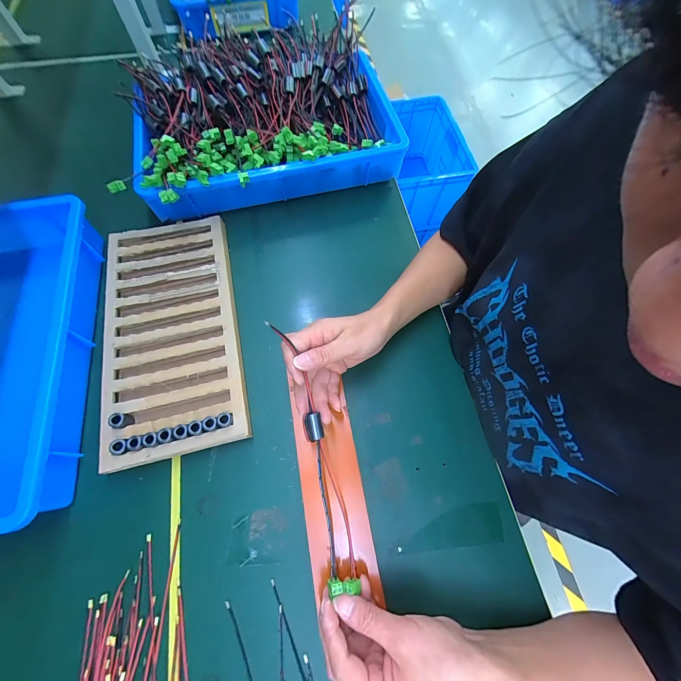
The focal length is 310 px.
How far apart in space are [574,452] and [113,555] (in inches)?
18.80

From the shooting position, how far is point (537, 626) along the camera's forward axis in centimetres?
30.2

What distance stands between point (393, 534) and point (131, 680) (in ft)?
0.964

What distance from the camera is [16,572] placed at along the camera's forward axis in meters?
0.331

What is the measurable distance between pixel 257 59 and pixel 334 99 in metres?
0.138

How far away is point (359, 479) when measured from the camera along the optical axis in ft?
1.226

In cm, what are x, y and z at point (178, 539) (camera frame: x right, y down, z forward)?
(-18.5, 22.6, 35.0)

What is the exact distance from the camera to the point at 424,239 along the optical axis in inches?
44.78

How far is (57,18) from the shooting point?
0.580m

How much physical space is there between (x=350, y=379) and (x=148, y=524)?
11.45 inches

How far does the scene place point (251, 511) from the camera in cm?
36.5

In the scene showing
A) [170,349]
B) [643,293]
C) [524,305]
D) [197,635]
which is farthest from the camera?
[170,349]

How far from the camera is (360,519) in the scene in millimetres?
358

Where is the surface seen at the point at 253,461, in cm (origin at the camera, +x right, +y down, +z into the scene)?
(-10.8, 15.1, 38.3)

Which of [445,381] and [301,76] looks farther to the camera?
[301,76]

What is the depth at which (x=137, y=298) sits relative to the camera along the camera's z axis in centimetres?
43.7

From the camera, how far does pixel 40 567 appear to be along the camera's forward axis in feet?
1.098

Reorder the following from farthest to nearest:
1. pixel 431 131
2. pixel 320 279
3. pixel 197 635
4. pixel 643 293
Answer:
pixel 431 131 → pixel 320 279 → pixel 197 635 → pixel 643 293

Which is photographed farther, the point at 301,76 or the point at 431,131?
the point at 431,131

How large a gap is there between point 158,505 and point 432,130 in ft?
4.219

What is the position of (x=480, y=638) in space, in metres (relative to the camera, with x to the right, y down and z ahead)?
(0.126, 0.268, 0.277)

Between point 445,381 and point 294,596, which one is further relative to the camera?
point 445,381

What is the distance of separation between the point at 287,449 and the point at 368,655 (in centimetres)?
20.6
